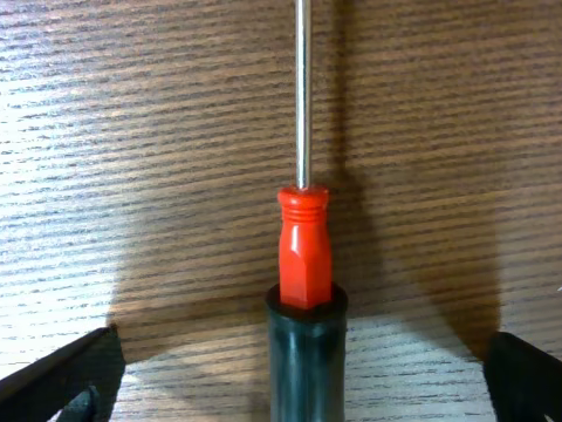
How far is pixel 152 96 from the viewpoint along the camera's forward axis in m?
0.080

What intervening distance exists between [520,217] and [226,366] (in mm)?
82

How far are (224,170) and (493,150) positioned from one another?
0.059m

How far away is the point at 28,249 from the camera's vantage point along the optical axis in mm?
92

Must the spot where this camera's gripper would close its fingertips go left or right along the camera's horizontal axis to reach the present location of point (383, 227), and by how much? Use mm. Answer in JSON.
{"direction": "right", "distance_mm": 18}

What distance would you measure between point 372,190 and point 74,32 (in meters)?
0.069

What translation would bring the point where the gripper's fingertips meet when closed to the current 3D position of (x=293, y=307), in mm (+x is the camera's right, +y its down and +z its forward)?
(-3, -15, -17)

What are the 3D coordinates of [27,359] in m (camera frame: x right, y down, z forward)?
(-0.066, 0.039, 0.103)

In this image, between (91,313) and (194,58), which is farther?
(91,313)

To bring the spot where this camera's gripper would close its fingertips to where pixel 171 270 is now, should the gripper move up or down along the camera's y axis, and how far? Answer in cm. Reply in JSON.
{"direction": "up", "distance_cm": 2.0}

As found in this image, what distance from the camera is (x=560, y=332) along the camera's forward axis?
0.308 ft

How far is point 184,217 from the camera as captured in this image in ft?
0.289

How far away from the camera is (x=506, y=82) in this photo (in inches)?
2.96

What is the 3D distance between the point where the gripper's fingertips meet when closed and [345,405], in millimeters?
25

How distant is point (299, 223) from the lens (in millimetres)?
74

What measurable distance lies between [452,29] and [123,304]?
0.316 ft

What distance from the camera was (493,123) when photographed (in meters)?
0.078

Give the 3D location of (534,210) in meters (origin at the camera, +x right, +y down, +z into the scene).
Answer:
(0.059, 0.000, 0.084)

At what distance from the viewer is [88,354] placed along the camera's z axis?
8.3 centimetres

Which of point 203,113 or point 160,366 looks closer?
point 203,113

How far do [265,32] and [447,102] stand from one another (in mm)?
40

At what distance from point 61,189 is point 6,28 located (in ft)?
0.107

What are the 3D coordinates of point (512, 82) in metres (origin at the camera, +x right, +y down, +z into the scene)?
(0.048, -0.027, 0.075)

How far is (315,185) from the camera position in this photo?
0.275ft

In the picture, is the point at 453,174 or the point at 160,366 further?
the point at 160,366
